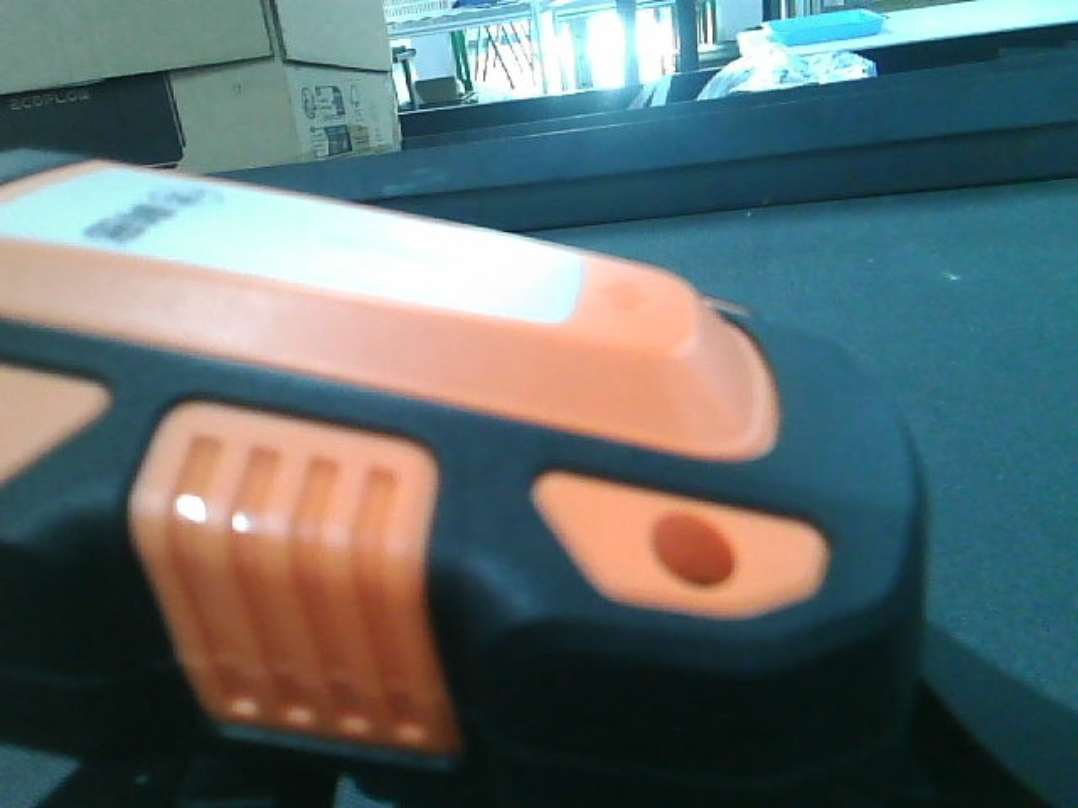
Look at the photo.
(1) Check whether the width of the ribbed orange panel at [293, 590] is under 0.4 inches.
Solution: No.
